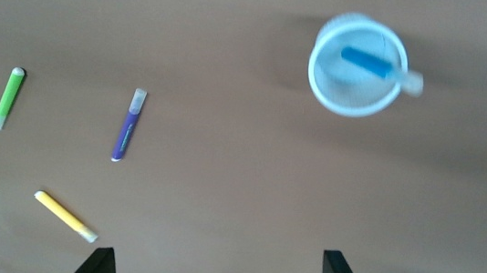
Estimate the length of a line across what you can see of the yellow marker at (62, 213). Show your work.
Actual size: about 13.3 cm
Edges: (37, 192), (94, 240)
Size in pixels = sqrt((94 - 37)^2 + (240 - 192)^2) = 75 px
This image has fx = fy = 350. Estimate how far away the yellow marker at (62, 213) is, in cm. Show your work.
Depth = focal length * actual size / size in pixels = 350 * 13.3 / 75 = 62.1 cm
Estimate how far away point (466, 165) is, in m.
0.448
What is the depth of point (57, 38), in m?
0.494
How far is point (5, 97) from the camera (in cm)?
54.8
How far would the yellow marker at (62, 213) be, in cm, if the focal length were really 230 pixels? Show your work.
Depth = focal length * actual size / size in pixels = 230 * 13.3 / 75 = 40.8 cm
